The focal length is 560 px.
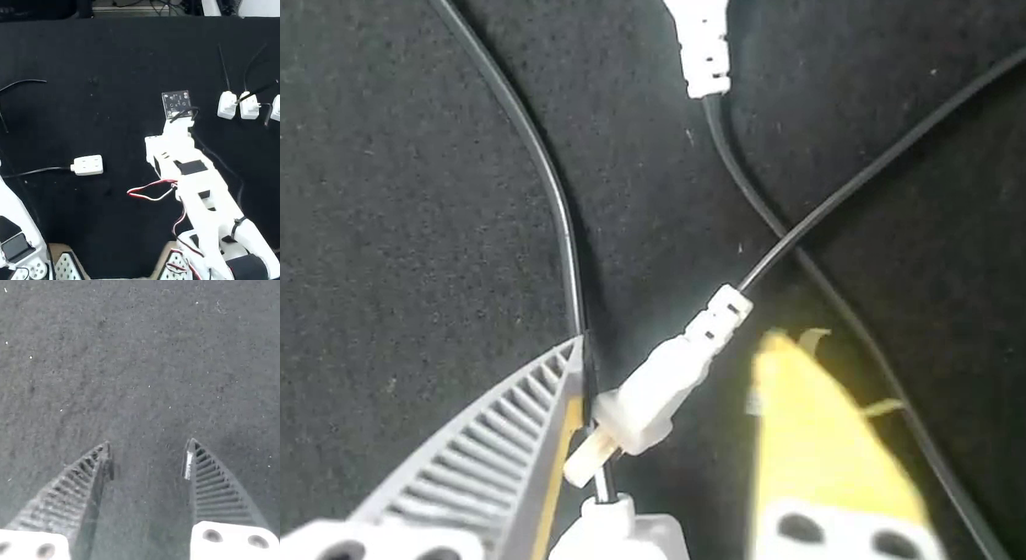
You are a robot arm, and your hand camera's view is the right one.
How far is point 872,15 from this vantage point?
0.353 feet

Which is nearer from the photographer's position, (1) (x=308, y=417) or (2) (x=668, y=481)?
(2) (x=668, y=481)

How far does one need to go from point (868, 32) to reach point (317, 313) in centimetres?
15.0

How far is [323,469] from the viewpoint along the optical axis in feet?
0.511

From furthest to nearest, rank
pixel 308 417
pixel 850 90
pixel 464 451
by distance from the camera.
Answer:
pixel 308 417
pixel 850 90
pixel 464 451

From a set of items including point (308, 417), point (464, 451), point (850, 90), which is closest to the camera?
point (464, 451)

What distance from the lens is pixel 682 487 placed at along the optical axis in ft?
0.428

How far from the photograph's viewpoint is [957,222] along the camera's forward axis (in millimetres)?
108

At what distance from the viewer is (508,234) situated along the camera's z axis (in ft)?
0.440

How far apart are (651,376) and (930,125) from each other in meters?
0.073

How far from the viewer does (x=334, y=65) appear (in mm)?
140

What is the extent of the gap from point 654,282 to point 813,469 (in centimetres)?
5.4

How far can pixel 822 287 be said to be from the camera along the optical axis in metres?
0.116

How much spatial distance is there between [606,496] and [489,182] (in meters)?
0.077

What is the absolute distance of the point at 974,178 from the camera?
0.350ft

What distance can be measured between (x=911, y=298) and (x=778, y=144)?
40 mm

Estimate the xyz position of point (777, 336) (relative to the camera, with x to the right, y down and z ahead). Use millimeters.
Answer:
(27, 12, 120)

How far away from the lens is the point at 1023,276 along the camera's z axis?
0.107 m

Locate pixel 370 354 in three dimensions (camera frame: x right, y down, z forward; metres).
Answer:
(-0.075, 0.020, 0.147)

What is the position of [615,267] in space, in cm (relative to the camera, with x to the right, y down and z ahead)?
(-0.9, -0.3, 12.8)

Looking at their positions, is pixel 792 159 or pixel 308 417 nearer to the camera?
pixel 792 159

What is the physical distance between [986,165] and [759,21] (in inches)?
2.03

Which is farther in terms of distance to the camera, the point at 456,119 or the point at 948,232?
the point at 456,119
